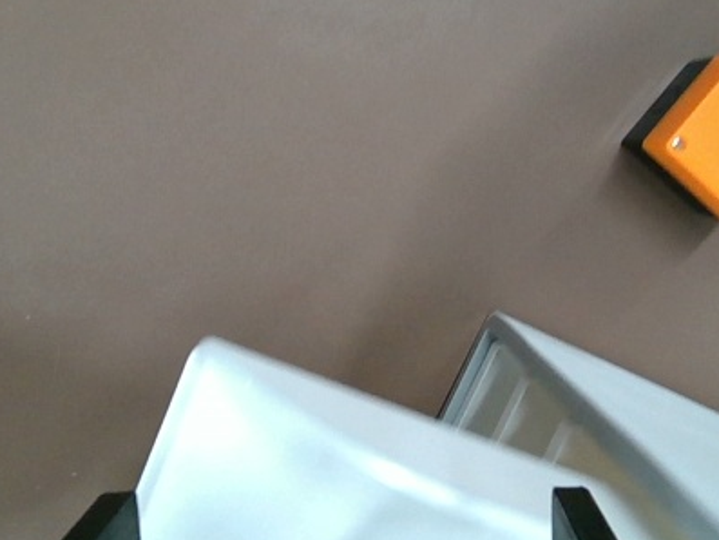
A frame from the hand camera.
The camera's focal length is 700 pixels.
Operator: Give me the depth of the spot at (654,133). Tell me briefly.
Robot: The spot at (654,133) appears at a camera distance of 0.411 m.
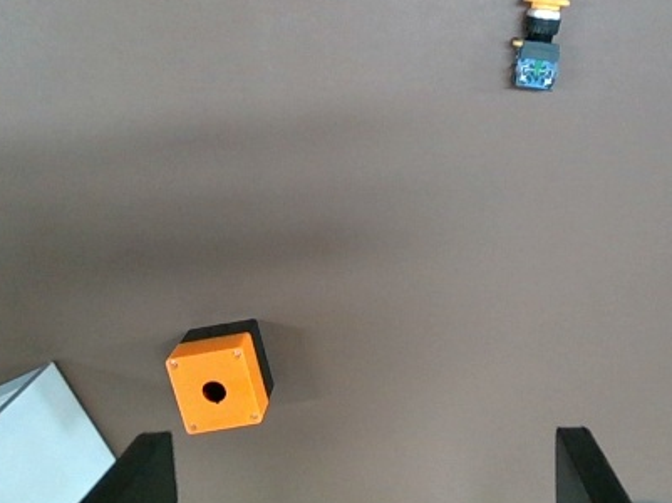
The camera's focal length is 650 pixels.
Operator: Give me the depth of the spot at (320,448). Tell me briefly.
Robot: The spot at (320,448) appears at a camera distance of 0.700 m.
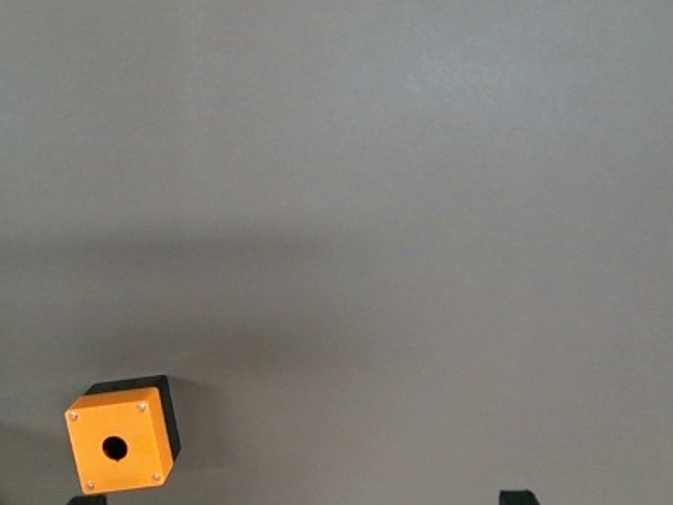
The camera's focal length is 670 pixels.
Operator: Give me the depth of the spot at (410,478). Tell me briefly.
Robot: The spot at (410,478) appears at a camera distance of 0.632 m.
